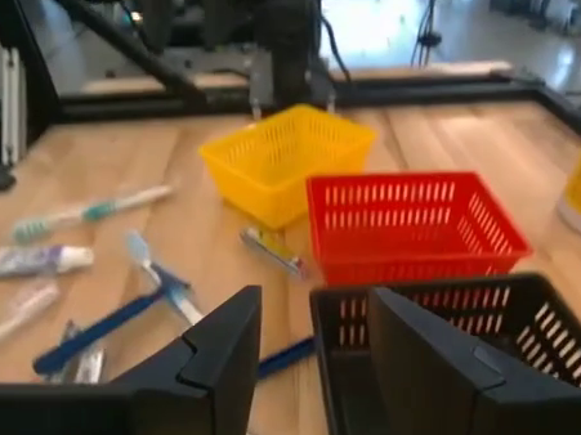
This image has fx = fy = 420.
Measured at the fingertips, my distance to the white toothpaste tube @ (53, 259) is 32.6 centimeters.
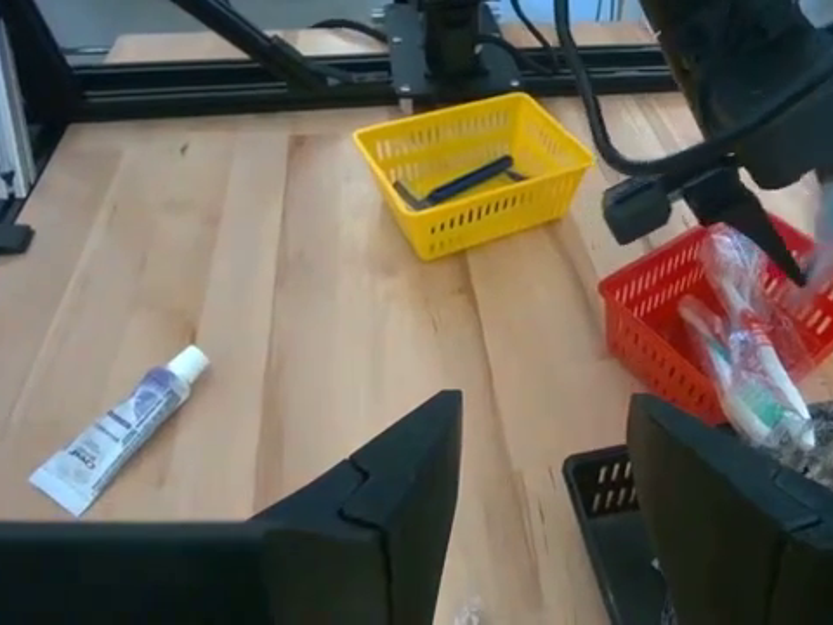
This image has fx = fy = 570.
Measured at the fingertips, my distance to the white cap is 29.3 centimeters.
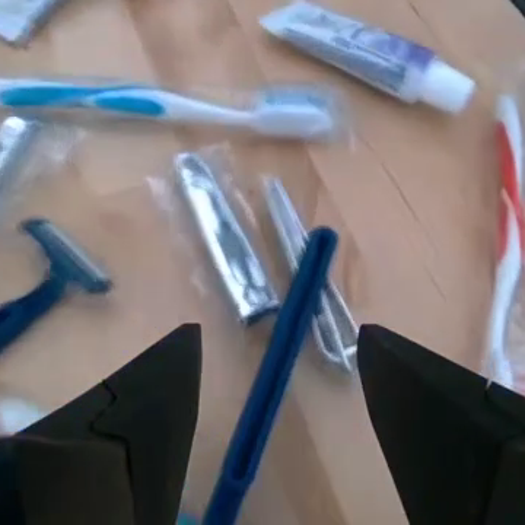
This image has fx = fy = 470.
Measured at the fingertips, my distance to the toothbrush @ (289, 115) is 12.2 centimeters.
